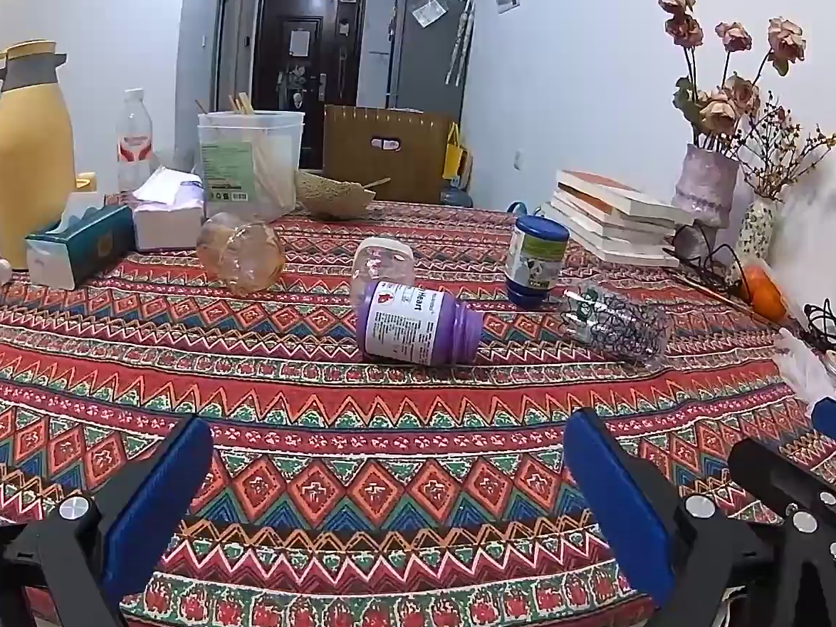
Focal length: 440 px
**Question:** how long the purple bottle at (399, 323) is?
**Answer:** 4.0 inches

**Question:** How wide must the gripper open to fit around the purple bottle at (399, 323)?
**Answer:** 2.3 inches

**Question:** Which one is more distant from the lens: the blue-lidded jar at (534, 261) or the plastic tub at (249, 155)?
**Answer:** the plastic tub

